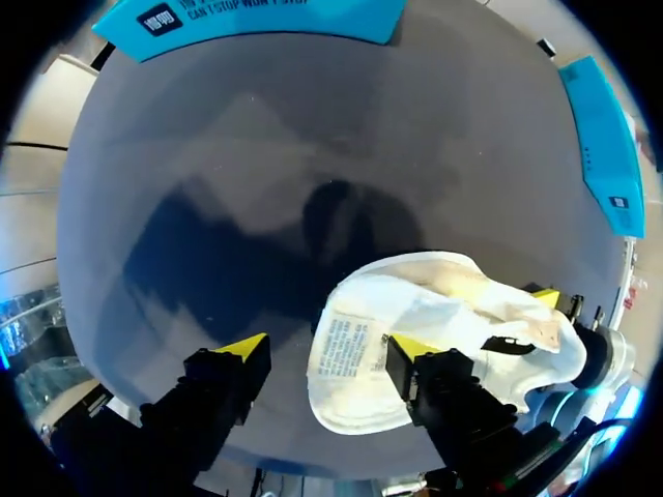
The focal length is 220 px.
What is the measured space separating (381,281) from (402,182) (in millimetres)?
91

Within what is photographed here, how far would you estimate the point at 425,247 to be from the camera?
17.9 centimetres

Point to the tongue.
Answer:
(348, 400)

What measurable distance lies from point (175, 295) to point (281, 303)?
0.118 m

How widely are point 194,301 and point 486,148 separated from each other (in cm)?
33.6

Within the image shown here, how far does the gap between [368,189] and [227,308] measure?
0.539ft

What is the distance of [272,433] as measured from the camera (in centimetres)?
21.4

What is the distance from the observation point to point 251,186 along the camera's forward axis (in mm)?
169

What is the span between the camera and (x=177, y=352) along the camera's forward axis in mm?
194

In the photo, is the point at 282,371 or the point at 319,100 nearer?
the point at 319,100

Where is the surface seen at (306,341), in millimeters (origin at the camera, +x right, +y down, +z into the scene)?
(-22, 82, 191)

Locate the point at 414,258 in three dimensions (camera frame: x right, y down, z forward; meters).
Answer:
(0.067, 0.004, 0.164)

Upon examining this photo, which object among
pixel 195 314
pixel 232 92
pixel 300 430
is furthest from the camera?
pixel 300 430

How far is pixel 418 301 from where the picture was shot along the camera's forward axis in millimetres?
134

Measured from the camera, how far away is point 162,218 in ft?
0.562

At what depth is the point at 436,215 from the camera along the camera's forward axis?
175mm

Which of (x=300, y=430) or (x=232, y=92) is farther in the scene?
(x=300, y=430)

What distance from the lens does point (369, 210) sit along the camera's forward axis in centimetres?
17.4
